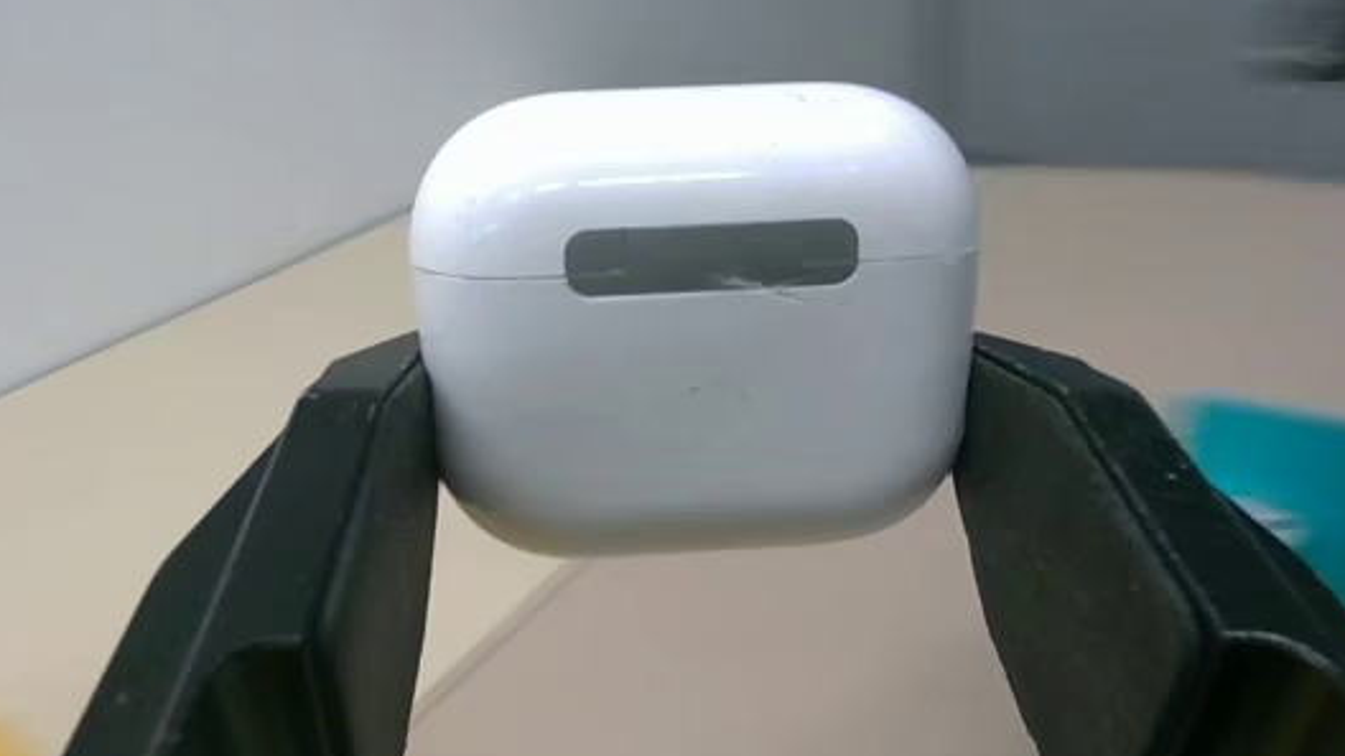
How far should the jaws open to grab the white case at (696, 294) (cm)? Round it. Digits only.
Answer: 5
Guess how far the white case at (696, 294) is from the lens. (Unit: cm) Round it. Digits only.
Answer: 8
